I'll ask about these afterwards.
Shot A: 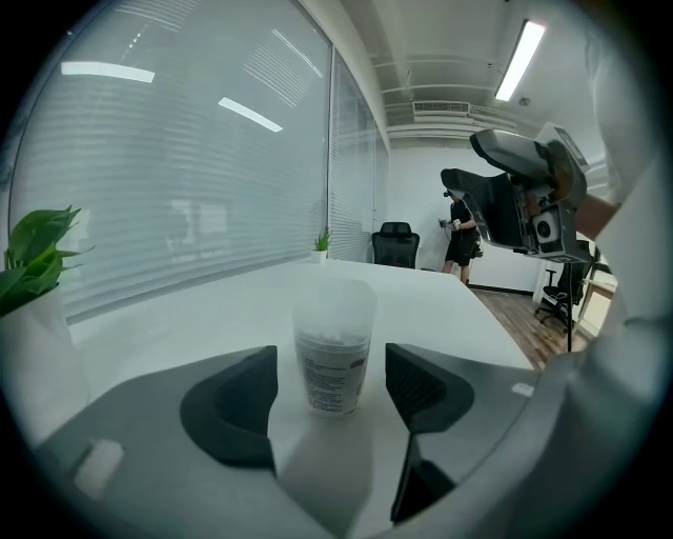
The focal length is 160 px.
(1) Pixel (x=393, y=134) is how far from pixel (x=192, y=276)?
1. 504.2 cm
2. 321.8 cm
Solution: 2
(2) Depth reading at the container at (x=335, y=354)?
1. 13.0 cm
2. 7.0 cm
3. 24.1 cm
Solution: 2
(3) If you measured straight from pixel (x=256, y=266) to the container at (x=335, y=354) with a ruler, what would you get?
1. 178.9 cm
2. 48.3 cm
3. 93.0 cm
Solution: 2
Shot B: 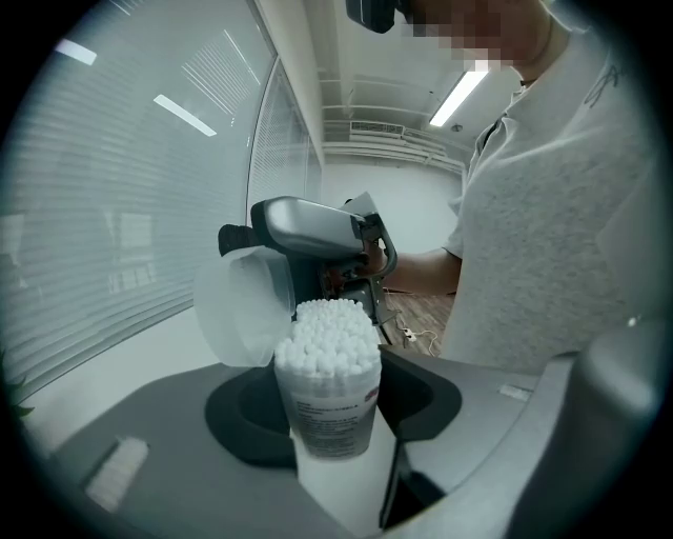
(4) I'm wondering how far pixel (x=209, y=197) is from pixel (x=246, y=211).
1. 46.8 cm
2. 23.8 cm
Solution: 2
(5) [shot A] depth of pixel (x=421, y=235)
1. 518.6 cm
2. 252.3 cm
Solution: 2
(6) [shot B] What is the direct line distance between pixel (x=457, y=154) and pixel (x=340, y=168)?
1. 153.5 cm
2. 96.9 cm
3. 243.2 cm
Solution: 3
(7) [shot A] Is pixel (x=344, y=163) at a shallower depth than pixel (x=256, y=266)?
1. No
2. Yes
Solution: 1
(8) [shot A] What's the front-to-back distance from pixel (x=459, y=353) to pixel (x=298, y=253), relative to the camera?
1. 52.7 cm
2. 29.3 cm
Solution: 1
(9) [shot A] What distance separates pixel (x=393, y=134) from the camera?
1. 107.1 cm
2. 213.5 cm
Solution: 2
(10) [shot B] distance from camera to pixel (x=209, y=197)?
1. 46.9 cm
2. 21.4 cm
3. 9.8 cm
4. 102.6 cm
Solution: 1
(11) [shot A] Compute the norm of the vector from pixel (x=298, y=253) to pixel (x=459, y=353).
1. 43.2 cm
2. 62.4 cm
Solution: 2
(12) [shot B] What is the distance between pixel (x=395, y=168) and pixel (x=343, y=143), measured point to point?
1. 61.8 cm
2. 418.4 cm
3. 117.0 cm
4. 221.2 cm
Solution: 3
